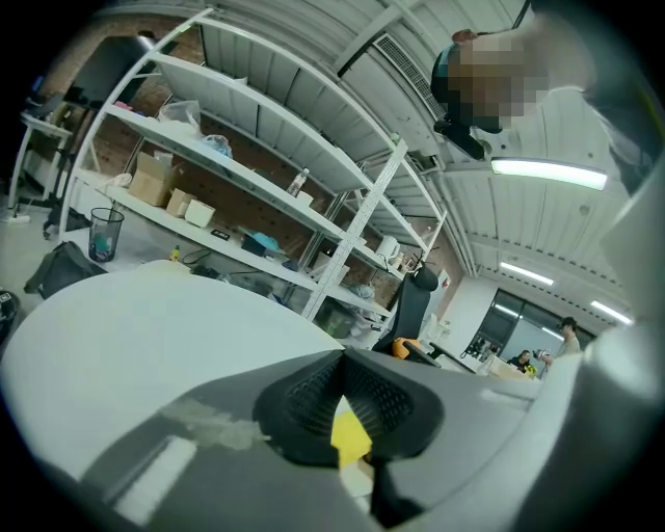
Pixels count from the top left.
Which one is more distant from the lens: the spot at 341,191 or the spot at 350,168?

the spot at 341,191

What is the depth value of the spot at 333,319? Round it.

4 feet

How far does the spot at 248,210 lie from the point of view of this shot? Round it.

4 feet

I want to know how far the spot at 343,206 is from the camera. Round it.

5 feet

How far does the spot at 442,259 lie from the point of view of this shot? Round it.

10 feet

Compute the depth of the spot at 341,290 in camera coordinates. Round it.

5 feet

